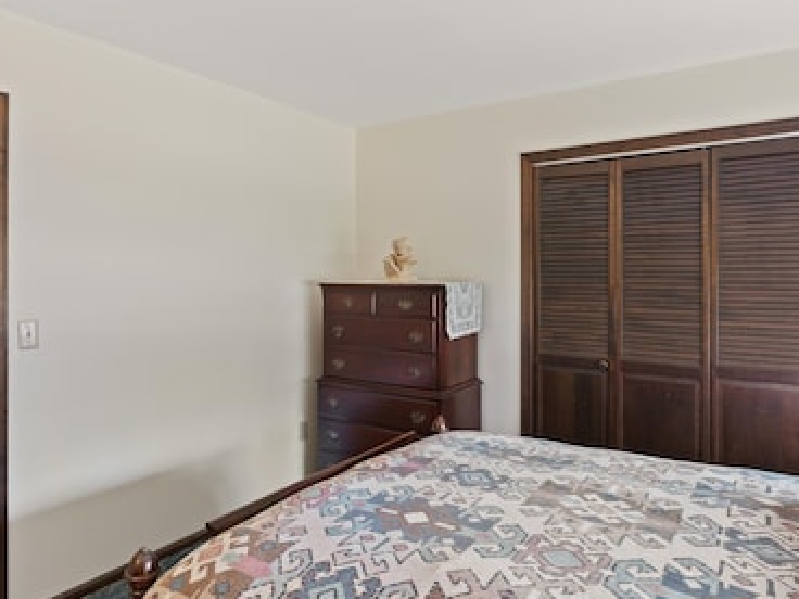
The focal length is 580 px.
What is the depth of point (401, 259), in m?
3.46
